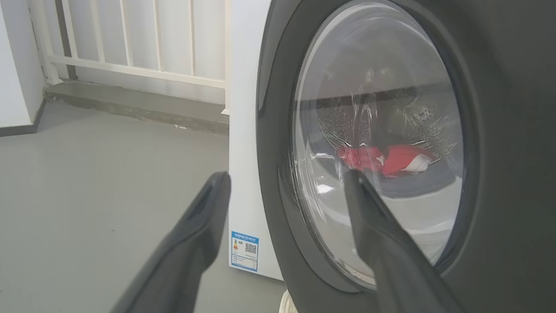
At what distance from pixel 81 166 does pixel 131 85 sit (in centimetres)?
58.3

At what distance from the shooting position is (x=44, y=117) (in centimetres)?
139.4

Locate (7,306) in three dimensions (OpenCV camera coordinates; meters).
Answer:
(-0.540, 0.300, 0.586)

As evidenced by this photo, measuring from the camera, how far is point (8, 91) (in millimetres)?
1181

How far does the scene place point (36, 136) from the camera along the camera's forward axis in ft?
4.02

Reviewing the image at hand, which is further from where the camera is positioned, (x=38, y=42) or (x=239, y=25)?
(x=38, y=42)

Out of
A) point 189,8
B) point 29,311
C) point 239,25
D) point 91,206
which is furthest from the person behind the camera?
point 189,8

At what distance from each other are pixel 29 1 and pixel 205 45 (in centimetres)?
81.5

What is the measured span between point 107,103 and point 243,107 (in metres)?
1.20

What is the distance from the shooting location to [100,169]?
41.06 inches

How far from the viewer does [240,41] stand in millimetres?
450

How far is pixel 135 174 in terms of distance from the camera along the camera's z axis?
103.1cm

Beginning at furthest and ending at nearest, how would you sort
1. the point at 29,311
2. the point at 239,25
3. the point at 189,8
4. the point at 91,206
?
1. the point at 189,8
2. the point at 91,206
3. the point at 29,311
4. the point at 239,25

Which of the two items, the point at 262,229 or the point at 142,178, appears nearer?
the point at 262,229

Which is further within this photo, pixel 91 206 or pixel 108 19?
pixel 108 19

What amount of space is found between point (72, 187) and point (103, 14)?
0.86 meters

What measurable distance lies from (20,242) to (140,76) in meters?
0.94

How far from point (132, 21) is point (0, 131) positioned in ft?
2.44

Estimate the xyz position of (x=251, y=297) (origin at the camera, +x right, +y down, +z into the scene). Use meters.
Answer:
(-0.057, 0.312, 0.663)

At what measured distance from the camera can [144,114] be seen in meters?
1.38

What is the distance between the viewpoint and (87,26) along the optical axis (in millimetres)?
1347

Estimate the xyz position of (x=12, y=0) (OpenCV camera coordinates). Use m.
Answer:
(-1.088, -0.637, 1.111)

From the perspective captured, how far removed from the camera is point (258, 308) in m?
0.64
